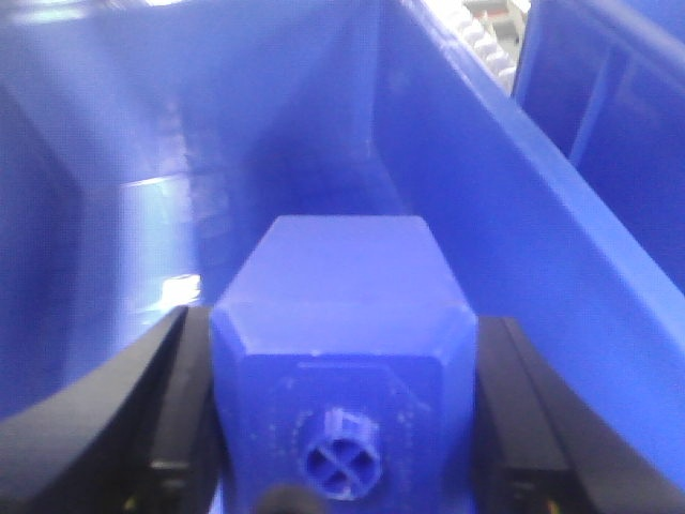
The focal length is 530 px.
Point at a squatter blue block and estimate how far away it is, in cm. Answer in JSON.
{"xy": [344, 326], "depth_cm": 8.1}
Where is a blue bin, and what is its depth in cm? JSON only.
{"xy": [167, 127], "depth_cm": 47.4}
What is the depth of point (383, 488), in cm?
8.2
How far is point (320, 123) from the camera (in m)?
0.51
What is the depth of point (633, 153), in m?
0.39
